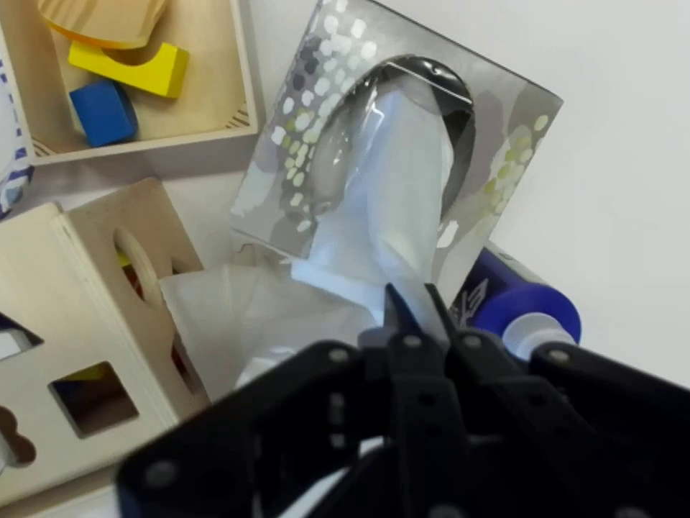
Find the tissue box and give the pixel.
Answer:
(497, 137)

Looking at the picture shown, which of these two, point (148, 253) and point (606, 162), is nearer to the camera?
point (148, 253)

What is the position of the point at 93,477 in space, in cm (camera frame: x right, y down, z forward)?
(-12.7, 11.0, 25.9)

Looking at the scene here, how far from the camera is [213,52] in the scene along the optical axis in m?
0.328

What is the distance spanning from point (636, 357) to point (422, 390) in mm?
373

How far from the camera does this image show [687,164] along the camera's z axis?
0.371 meters

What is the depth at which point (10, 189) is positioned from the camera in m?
0.310

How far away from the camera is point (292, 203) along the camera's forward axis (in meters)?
0.226

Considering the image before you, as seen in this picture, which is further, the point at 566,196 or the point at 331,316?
the point at 566,196

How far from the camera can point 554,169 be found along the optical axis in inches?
14.47

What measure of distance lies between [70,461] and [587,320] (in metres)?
0.351

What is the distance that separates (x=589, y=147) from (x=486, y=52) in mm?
96

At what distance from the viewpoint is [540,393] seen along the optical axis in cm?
10.2

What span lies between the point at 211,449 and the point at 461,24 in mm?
321

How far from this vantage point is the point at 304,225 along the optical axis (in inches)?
9.05

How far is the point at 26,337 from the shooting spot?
0.245 metres

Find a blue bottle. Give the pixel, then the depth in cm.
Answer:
[530, 304], 24.2 cm

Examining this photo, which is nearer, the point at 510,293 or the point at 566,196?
the point at 510,293

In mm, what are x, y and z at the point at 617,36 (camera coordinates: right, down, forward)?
(172, -141, 347)
